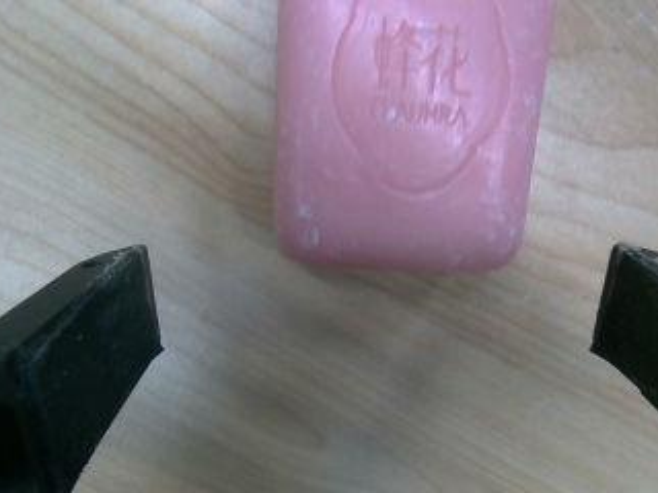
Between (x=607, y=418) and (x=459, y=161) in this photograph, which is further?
(x=607, y=418)

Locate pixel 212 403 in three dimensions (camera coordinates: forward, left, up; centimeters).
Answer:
(12.3, 3.1, -4.3)

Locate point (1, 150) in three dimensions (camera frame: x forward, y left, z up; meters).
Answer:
(0.107, 0.076, 0.022)

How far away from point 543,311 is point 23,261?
0.446 feet

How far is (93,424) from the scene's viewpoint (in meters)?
0.071

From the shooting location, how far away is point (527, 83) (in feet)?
0.262

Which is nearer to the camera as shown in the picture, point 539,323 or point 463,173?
point 463,173

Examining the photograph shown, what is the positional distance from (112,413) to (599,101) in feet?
0.420

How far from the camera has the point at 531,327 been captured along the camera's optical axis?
12.2 cm

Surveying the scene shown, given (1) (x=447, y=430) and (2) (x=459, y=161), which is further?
(1) (x=447, y=430)

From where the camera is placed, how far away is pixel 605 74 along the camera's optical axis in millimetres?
108

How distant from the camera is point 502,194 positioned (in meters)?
0.083

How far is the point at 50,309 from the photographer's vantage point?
6.6 cm

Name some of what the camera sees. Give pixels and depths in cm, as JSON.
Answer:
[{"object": "pink soap bar", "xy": [414, 132], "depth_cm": 8.0}]

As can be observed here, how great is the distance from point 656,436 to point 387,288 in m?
0.099

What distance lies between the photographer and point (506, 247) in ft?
0.289

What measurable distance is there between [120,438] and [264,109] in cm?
9.6

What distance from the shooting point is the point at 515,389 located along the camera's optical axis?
12.6 centimetres
